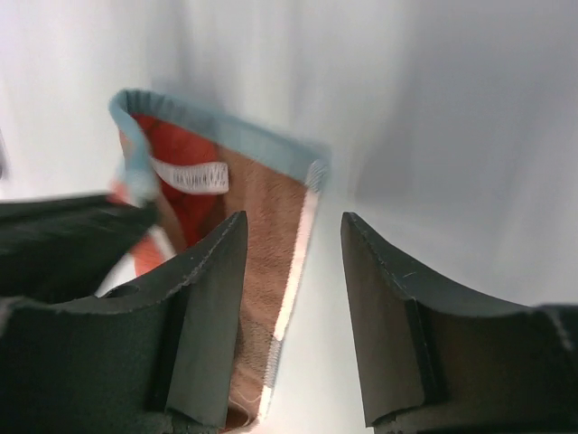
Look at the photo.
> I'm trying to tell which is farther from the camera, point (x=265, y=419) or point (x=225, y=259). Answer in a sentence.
Between point (x=265, y=419) and point (x=225, y=259), the one lying at greater depth is point (x=265, y=419).
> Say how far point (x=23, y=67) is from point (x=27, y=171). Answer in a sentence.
The estimated distance from point (x=27, y=171) to point (x=23, y=67) is 12.5 centimeters.
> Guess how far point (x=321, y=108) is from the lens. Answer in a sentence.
The range from the camera to point (x=321, y=108) is 16.2 centimeters.
